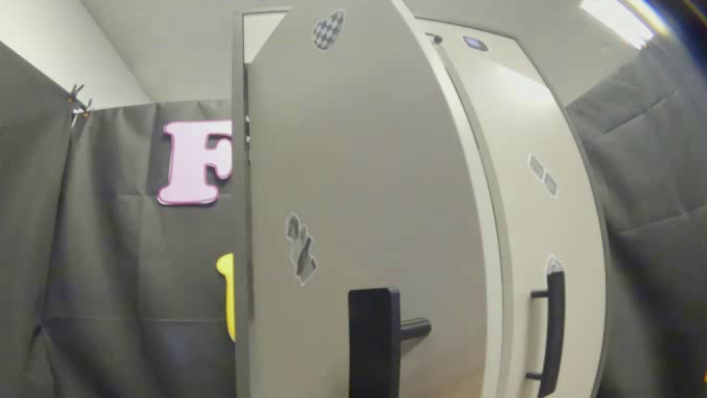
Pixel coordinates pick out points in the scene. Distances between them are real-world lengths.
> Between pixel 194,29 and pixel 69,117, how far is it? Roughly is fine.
1606 mm
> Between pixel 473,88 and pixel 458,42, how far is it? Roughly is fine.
154 mm
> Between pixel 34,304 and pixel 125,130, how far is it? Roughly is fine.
723 mm
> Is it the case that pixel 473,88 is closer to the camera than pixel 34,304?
yep
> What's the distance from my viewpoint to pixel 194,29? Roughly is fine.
1998 mm
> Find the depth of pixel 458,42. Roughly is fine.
514 mm
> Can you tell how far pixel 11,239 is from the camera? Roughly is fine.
498 mm
